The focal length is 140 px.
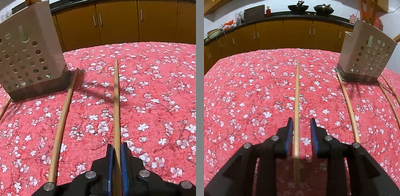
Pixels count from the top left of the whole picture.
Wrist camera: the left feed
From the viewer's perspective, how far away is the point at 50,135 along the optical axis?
0.156 metres

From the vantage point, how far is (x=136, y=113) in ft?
0.505

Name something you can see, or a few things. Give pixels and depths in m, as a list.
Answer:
- loose chopstick [62, 125]: 0.161 m
- utensil holder [23, 59]: 0.178 m

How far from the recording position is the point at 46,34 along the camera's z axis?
0.164 meters

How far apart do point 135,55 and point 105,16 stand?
1.078 meters

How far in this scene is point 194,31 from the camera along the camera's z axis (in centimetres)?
108.1

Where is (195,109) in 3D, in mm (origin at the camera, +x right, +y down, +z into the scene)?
(121, 11, 137)

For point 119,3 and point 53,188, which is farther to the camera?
point 119,3

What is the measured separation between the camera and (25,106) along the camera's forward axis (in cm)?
21.3

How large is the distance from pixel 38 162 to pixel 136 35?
4.495 ft

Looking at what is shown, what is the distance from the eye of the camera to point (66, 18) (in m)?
1.108

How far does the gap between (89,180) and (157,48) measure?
0.972 feet

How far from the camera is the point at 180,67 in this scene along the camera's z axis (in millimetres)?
209

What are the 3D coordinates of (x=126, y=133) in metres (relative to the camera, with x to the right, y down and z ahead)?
(0.030, 0.037, 0.136)

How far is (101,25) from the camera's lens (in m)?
1.168

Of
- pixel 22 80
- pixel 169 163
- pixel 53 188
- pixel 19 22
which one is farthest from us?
pixel 22 80

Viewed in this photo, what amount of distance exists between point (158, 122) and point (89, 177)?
0.330 feet

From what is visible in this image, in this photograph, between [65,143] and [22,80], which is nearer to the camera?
[65,143]
